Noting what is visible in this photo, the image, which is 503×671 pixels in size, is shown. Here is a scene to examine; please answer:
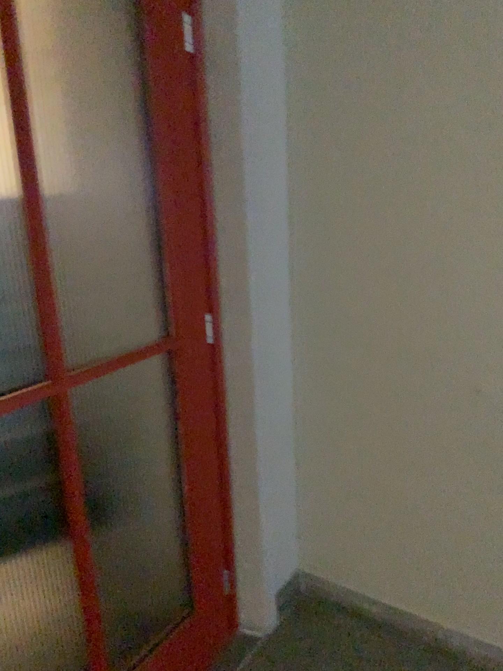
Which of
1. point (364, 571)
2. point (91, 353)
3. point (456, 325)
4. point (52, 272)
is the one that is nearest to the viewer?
point (52, 272)

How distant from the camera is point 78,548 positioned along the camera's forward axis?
131 centimetres

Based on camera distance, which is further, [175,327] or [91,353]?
[91,353]

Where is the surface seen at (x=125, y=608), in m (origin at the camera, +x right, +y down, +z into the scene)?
(-0.46, 1.02, 2.03)

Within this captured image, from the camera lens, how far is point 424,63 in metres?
1.47

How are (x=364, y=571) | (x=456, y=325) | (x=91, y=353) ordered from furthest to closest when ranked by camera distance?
(x=364, y=571)
(x=91, y=353)
(x=456, y=325)

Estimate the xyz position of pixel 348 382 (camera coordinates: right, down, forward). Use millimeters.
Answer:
(325, 181, 1837)

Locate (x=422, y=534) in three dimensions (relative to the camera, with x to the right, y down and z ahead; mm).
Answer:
(557, 671, 1802)

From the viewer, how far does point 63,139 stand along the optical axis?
168cm

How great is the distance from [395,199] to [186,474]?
100 centimetres

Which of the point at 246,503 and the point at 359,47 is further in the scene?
the point at 246,503

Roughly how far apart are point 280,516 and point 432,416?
663 millimetres

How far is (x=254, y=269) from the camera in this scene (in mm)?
1691

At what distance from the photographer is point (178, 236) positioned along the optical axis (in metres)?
1.47

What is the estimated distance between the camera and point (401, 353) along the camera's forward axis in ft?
5.59

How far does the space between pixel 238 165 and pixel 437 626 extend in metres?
1.61

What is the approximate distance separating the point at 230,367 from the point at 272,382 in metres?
0.22

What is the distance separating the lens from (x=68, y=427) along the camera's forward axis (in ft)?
4.00

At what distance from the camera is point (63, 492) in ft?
4.15

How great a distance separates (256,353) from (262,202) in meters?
0.47

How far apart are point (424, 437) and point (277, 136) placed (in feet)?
3.41

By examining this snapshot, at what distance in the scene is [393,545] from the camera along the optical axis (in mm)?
1877
